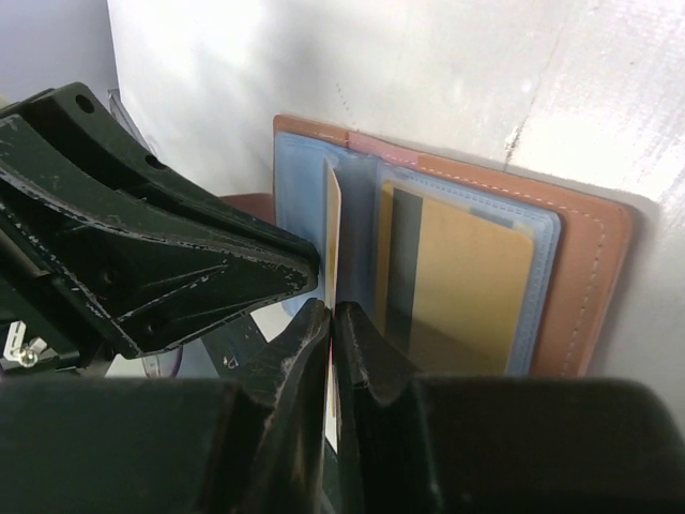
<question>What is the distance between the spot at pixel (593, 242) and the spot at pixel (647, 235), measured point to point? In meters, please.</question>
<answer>0.009</answer>
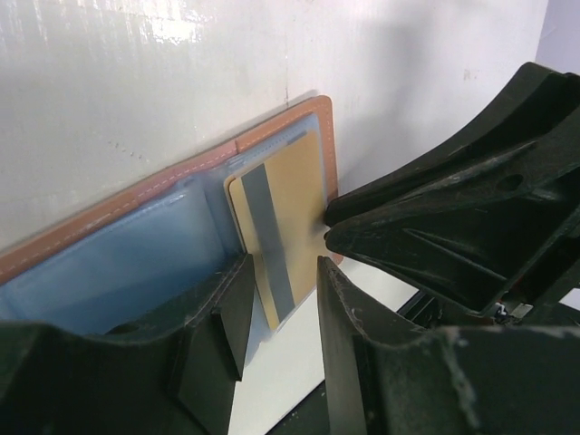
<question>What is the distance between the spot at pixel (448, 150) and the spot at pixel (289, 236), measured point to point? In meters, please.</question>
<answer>0.089</answer>
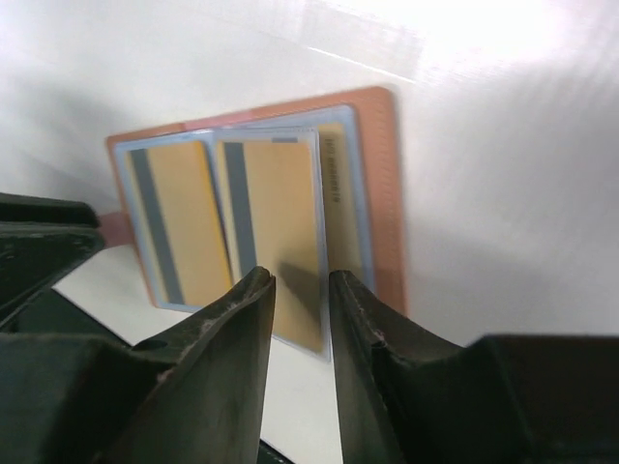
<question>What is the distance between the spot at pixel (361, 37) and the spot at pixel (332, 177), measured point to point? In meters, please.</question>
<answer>0.051</answer>
